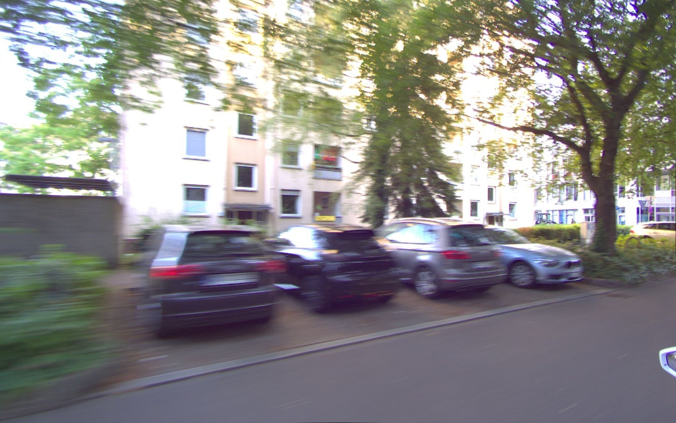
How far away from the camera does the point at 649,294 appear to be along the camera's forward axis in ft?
23.8

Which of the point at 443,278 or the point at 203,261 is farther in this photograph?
the point at 443,278

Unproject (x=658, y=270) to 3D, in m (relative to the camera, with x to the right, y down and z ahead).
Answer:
(9.12, 1.56, 9.93)

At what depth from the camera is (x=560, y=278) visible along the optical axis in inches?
310

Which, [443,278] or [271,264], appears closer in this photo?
[271,264]

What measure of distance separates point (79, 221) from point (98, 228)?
1.38ft

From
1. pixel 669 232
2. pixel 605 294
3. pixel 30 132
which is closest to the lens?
pixel 605 294

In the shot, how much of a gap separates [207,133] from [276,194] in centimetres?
473

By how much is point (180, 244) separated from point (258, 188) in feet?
51.9

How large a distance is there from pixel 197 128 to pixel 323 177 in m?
7.51

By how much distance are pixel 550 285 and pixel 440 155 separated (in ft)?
38.7

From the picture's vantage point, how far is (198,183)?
1780 centimetres

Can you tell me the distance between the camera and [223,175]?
1859 centimetres

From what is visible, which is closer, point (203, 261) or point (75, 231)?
point (203, 261)

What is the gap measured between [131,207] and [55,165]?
14.5 meters

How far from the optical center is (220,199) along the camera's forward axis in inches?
718

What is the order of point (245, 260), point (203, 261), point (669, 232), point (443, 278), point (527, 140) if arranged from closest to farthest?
1. point (203, 261)
2. point (245, 260)
3. point (443, 278)
4. point (527, 140)
5. point (669, 232)

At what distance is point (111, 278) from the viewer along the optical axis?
24.8 feet

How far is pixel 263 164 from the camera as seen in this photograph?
19.7 m

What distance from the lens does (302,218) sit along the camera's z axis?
20.7 m

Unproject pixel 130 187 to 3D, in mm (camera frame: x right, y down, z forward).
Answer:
(-9803, -1195, 16130)

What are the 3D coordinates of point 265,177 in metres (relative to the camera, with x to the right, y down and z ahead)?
(-4.24, -1.98, 19.61)

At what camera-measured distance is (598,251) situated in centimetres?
1000
